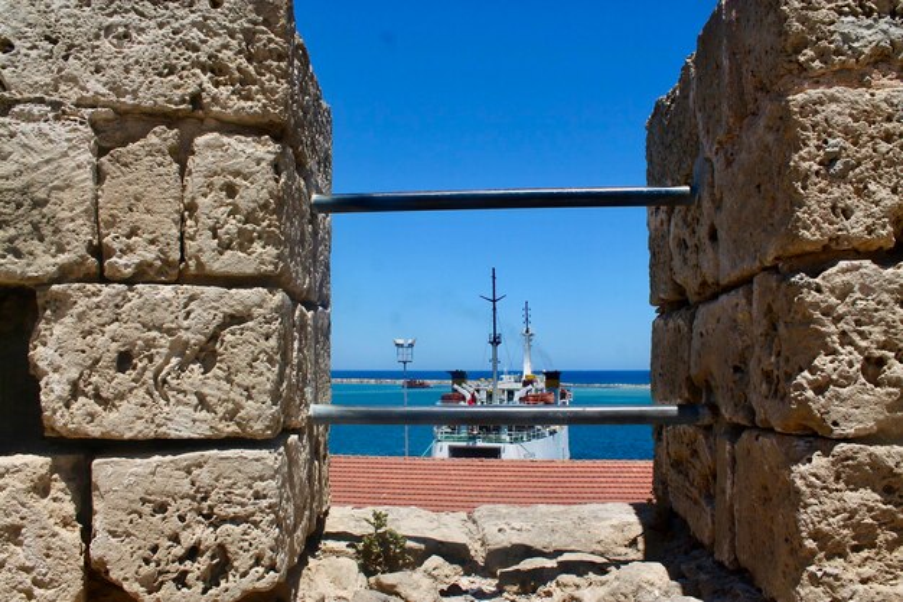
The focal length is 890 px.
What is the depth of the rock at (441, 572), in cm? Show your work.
Edge pixels: (427, 557), (456, 583)
Actual size ~ 14.9 cm
Size in the image = sqrt((456 - 427)**2 + (583 - 557)**2) = 39 px
Distance from the camera = focal length * actual size / size in the image = 890 * 14.9 / 39 = 340.0 cm
